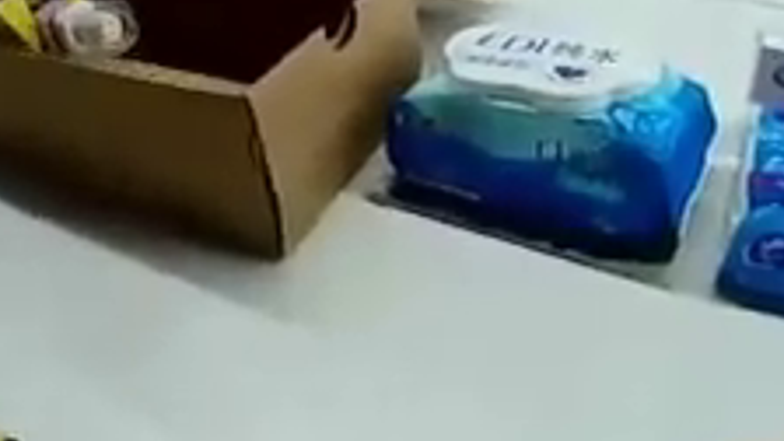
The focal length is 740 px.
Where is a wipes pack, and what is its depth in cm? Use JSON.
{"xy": [547, 138], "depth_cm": 32.2}
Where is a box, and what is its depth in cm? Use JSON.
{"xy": [236, 148], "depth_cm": 31.8}
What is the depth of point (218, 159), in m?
0.328
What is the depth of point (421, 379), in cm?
28.1
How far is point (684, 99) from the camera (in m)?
0.323
